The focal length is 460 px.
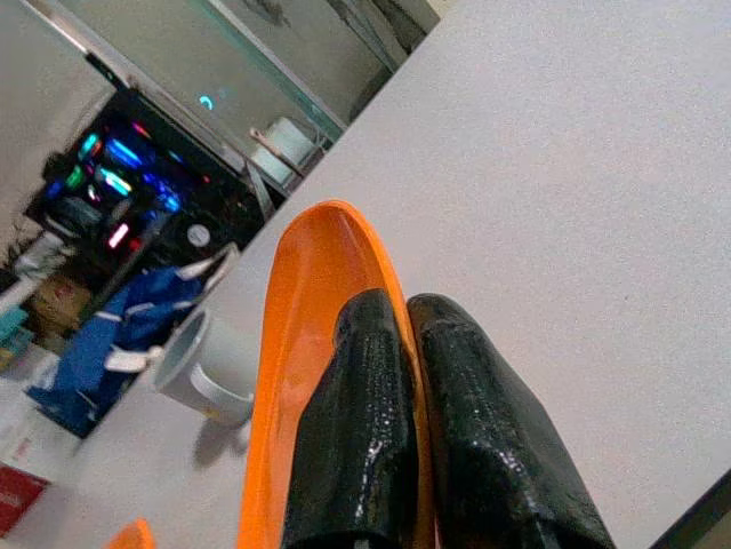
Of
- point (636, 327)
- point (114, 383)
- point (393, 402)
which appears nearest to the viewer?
point (393, 402)

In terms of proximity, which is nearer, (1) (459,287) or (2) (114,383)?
(1) (459,287)

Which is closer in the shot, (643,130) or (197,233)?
(643,130)

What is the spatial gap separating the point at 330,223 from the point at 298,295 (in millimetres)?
55

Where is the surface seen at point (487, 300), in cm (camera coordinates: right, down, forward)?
(7.1, 1.9, 27.1)

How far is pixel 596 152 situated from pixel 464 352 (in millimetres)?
263

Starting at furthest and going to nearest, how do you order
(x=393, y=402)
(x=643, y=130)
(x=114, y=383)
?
(x=114, y=383) > (x=643, y=130) > (x=393, y=402)

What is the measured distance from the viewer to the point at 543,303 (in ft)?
0.781

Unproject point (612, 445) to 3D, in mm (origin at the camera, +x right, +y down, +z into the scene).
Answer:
(91, 65, 170)

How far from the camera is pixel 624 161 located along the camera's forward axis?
26.1cm

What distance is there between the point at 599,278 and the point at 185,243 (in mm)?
978

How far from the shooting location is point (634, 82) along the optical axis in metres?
0.300

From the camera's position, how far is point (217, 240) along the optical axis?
41.39 inches

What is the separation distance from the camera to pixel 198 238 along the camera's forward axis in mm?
1039

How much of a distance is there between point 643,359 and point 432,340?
5.85 inches

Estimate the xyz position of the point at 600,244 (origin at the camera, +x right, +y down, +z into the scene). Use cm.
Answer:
(11.9, -1.2, 23.5)

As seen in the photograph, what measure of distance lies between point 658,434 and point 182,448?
0.427 meters

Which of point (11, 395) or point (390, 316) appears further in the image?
point (11, 395)

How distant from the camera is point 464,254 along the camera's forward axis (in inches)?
12.54

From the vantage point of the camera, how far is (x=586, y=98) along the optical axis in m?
0.330

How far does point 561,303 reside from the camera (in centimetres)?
23.0

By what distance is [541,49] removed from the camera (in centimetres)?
43.7

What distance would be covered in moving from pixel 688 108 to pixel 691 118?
11 millimetres
